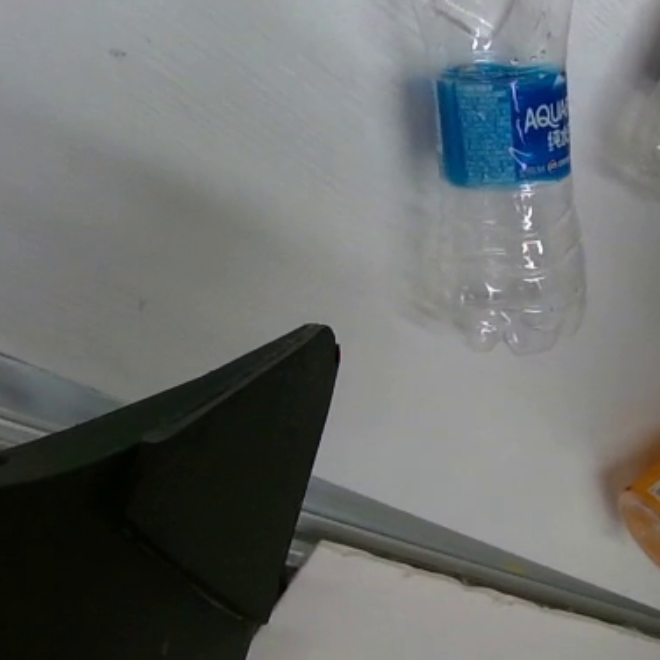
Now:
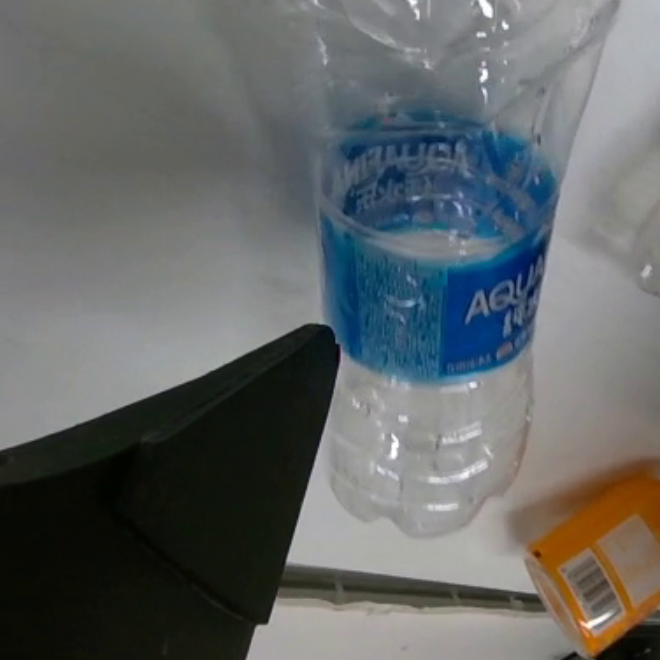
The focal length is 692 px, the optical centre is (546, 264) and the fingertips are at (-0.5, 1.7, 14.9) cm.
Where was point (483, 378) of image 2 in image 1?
[543, 188]
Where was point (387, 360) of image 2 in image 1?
[483, 175]
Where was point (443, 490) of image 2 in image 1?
[531, 296]
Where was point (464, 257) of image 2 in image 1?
[518, 79]
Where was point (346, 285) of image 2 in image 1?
[455, 124]
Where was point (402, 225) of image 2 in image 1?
[480, 69]
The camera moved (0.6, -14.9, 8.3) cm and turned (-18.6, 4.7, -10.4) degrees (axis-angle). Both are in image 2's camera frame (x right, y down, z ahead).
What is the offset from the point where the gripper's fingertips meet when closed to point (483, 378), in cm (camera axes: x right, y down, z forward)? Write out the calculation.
In image 1: (543, 188)
Lens distortion: small
Corrected for the turn = (543, 188) rotated by (18.6, -4.7, 10.4) degrees = (520, -61)
Parallax in y = -61 − 378 = -439 px
Pixels from centre = -61 − 264 = -325 px
Depth = (focal length × move down − pixels from centre × move ahead) ÷ parallax = (692 × (-14.9) − (-325) × 8.3) ÷ (-439) = (-10310.8 − (-2697.5)) ÷ (-439) = -7613.3 ÷ (-439) = 17.3 cm
Right of the camera = (x − centre x) × depth ÷ focal length = (483 − 546) × 17.3 ÷ 692 = -1.6 cm
Down from the camera = (y − centre y) × depth ÷ focal length = (378 − 264) × 17.3 ÷ 692 = 2.9 cm
From the fingertips = (right, down, depth) − fingertips = (-1.6, 2.9, 17.3) − (-0.5, 1.7, 14.9) = (-1.1, 1.2, 2.4) cm
Between the fingers? no
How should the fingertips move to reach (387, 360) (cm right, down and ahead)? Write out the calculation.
In image 1: (483, 175)
Lens distortion: small
Corrected for the turn = (483, 175) rotated by (18.6, -4.7, 10.4) degrees = (457, -91)
Parallax in y = -91 − 360 = -451 px
Pixels from centre = -91 − 264 = -355 px
Depth = (focal length × move down − pixels from centre × move ahead) ÷ parallax = (692 × (-14.9) − (-355) × 8.3) ÷ (-451) = (-10310.8 − (-2946.5)) ÷ (-451) = -7364.3 ÷ (-451) = 16.3 cm
Right of the camera = (x − centre x) × depth ÷ focal length = (387 − 546) × 16.3 ÷ 692 = -3.7 cm
Down from the camera = (y − centre y) × depth ÷ focal length = (360 − 264) × 16.3 ÷ 692 = 2.3 cm
From the fingertips = (right, down, depth) − fingertips = (-3.7, 2.3, 16.3) − (-0.5, 1.7, 14.9) = (-3.2, 0.6, 1.4) cm
Between the fingers? maybe
